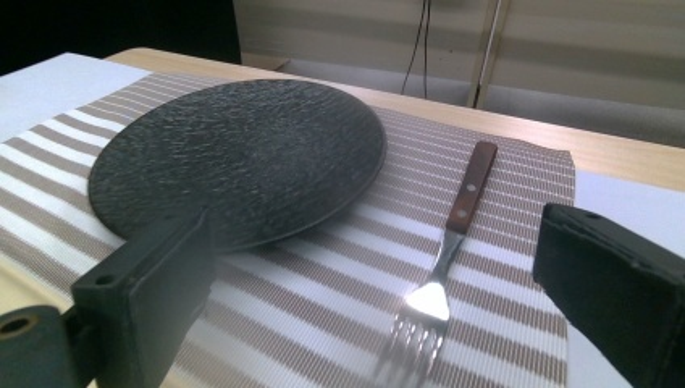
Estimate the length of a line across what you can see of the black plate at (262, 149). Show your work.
True size ≈ 19.6 cm
Edges: (91, 203), (381, 127)
Size in the image = √((381 − 91)² + (203 − 127)²) = 300 px
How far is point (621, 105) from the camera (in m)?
1.162
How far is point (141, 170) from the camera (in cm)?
25.0
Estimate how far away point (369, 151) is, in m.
0.244
